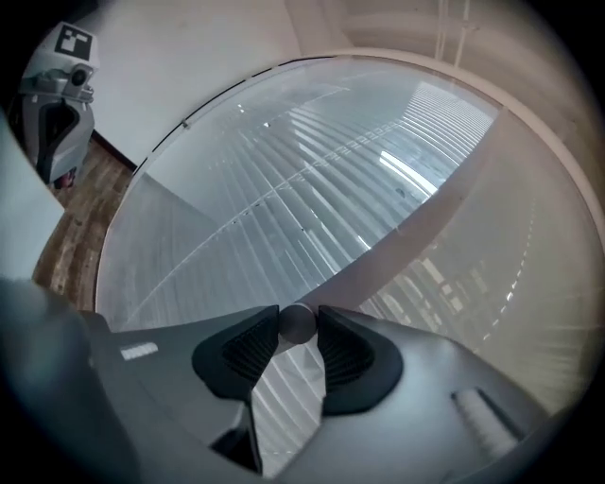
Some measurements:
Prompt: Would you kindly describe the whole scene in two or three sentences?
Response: This wide-angle view shows a grey gripper with black ridged fingertips pinching a small round knob, with a large transparent rounded surface covered in striped reflections beyond it. At the upper left there is another grey and white device with a black-and-white square marker, above a patch of wood-look floor. Pale surfaces fill much of the background.

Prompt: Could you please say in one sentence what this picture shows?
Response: A gripper's two dark fingertips are closed around a small round knob in front of a large, clear, shiny rounded surface.

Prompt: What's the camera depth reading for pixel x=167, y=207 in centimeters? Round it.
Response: Approximately 30 cm.

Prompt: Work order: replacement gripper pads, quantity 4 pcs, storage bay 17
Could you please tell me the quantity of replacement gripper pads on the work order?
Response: The quantity is 4 pcs.

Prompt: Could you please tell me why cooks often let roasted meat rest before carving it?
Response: Resting helps the meat keep more of its juices when it is carved.

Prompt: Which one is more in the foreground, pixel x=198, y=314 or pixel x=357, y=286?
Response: Pixel x=357, y=286.

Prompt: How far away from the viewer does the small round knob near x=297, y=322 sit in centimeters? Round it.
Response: Approximately 10 cm.

